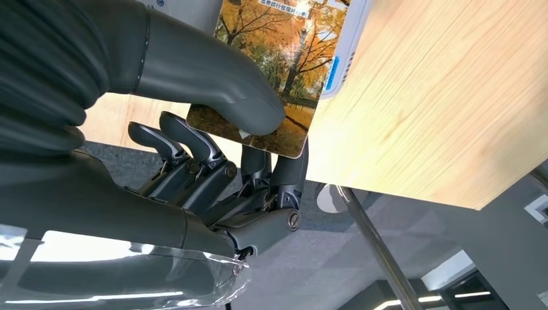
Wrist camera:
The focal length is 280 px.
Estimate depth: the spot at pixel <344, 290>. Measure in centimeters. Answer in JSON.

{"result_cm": 258.9}

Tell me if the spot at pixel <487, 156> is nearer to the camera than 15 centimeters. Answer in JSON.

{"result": false}

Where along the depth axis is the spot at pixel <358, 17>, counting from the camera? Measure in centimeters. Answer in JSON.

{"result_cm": 18.2}

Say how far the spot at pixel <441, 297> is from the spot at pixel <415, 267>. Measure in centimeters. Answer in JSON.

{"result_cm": 59.8}

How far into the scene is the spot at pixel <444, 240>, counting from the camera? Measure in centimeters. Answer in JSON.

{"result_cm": 247.6}

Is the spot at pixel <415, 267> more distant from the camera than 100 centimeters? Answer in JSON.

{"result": true}

